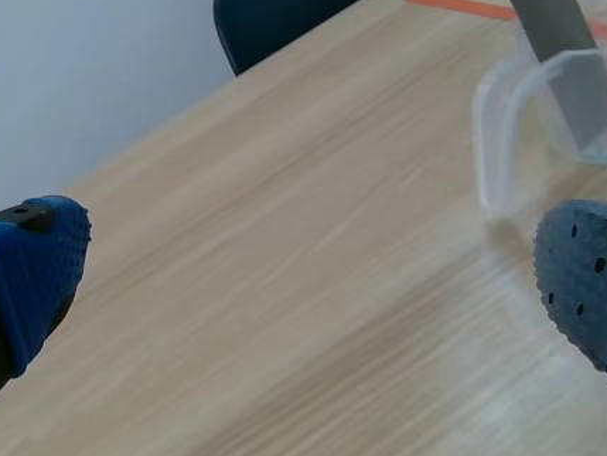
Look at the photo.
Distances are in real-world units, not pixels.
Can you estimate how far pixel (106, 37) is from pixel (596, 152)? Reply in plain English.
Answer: Straight-line distance, pixel (596, 152) to pixel (106, 37): 44.3 inches.
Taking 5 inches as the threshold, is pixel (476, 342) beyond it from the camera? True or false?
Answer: True
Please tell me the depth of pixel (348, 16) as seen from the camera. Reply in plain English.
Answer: The distance from the camera to pixel (348, 16) is 25.6 inches.
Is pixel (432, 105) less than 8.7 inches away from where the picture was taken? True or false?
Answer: False
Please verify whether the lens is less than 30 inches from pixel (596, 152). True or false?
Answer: True
